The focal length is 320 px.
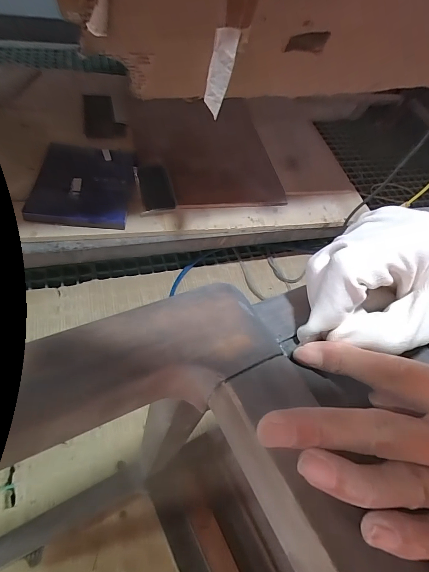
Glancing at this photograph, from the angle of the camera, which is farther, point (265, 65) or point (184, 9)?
point (265, 65)

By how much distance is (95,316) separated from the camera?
2.796ft

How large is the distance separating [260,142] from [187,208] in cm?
37.9

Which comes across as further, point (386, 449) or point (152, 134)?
point (152, 134)

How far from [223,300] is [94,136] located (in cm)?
109.3

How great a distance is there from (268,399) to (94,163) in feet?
2.95

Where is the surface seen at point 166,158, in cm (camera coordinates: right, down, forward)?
(-15.0, -39.5, 100.0)

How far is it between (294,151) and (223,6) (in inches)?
27.92

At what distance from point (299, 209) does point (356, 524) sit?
903 millimetres

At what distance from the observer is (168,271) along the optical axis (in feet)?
3.19

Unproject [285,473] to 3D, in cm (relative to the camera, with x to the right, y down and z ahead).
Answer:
(2.9, 7.8, 13.4)

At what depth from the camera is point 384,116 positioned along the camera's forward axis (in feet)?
5.25

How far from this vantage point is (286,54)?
1.732ft

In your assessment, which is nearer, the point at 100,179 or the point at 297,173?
the point at 100,179

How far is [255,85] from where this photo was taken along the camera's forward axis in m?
0.58

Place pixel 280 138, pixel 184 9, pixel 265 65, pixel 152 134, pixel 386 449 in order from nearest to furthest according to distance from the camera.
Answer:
pixel 386 449, pixel 184 9, pixel 265 65, pixel 152 134, pixel 280 138

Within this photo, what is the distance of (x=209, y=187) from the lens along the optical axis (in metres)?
0.96

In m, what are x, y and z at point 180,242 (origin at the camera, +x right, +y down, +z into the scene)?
(-0.091, -0.114, 0.850)

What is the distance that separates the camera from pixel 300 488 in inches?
5.15

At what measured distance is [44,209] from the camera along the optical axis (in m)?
0.76

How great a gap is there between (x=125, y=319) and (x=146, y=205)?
2.507 feet

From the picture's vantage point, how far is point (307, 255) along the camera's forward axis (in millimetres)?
1098

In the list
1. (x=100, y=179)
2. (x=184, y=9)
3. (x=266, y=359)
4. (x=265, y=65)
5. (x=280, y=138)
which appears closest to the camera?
(x=266, y=359)
